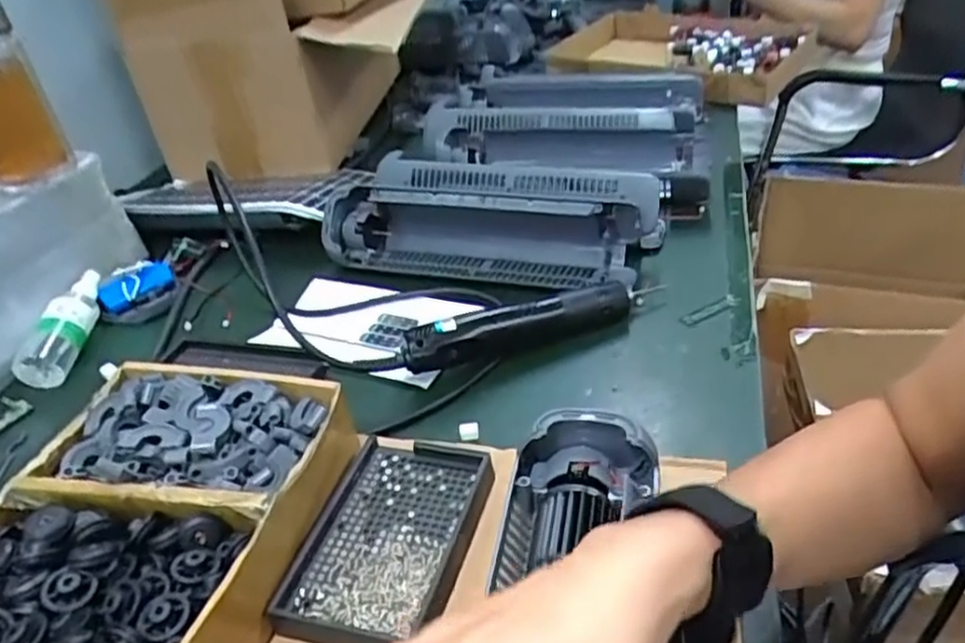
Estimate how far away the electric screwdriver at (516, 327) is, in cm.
59.5
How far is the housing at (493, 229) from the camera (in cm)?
72.8
